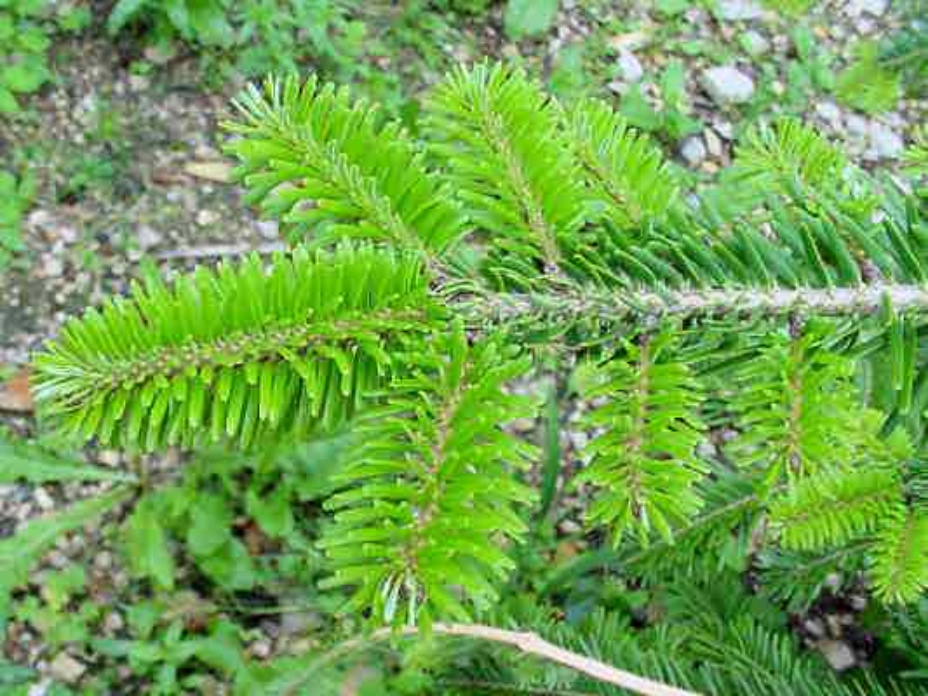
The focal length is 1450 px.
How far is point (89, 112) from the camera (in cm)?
69.3
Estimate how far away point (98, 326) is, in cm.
33.3
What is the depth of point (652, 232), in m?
0.358
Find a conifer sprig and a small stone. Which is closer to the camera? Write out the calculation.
Conifer sprig: at (234, 348), depth ≈ 33.7 cm
Small stone: at (728, 86), depth ≈ 79.3 cm
Compare the depths: 33.7 < 79.3
Closer to the camera: conifer sprig
